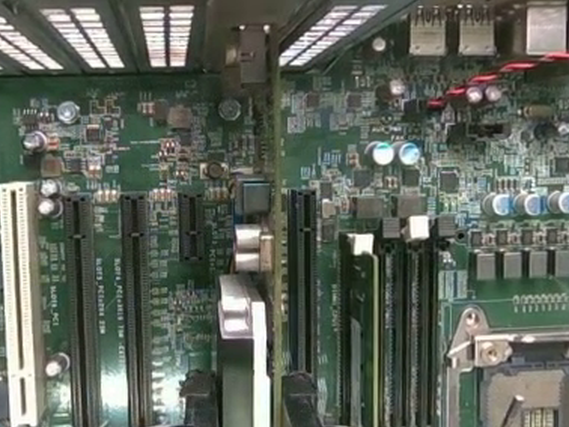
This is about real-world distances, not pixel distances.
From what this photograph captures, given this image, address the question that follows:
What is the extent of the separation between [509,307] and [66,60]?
0.622 ft

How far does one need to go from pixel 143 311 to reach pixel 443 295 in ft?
0.380

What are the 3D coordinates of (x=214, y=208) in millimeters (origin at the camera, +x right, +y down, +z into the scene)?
(-26, -2, 220)

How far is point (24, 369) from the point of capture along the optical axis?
19.9cm

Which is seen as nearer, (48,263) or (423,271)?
(48,263)

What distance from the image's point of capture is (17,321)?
19.7 centimetres

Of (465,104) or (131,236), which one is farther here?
(465,104)

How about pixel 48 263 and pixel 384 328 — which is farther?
pixel 384 328

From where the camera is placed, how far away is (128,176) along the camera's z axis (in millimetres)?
213

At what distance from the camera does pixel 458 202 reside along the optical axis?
23.8 cm

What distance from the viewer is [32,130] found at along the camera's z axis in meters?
0.205

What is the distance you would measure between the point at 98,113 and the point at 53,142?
0.019 metres

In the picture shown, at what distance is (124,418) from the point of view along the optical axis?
22.0cm

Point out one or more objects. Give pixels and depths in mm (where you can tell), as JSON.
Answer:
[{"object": "gpu", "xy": [244, 354]}, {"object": "CPU socket", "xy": [533, 399], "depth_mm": 249}, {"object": "green motherboard", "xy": [154, 145], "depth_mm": 214}]

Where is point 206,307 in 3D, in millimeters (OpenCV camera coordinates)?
(-29, 35, 223)

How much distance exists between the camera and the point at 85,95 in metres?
0.207

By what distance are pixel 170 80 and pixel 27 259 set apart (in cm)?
8.2

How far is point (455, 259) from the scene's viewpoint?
9.43 inches
